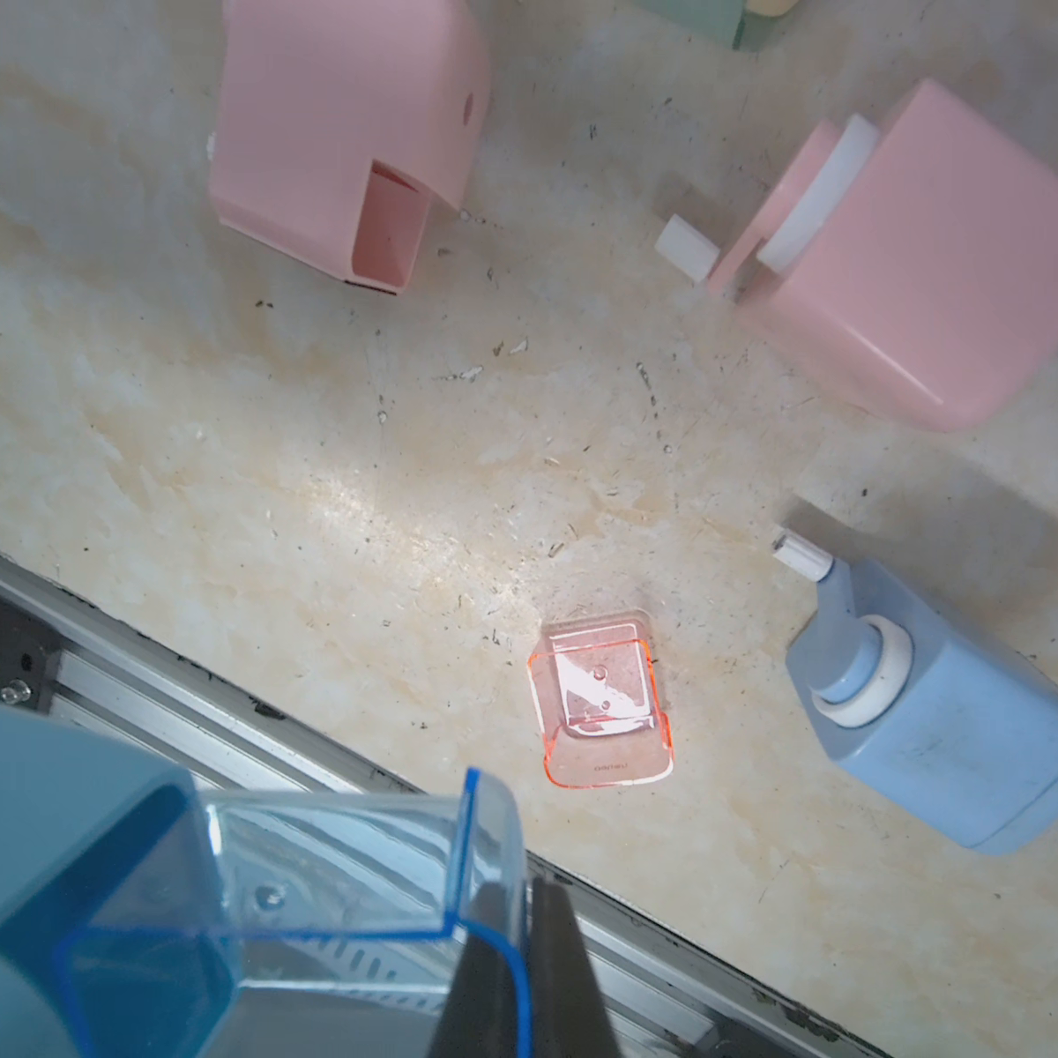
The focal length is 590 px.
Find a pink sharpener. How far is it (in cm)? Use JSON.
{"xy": [935, 255], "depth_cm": 13.9}
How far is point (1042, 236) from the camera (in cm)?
13.5
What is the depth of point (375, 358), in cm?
24.4
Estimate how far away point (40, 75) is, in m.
0.23
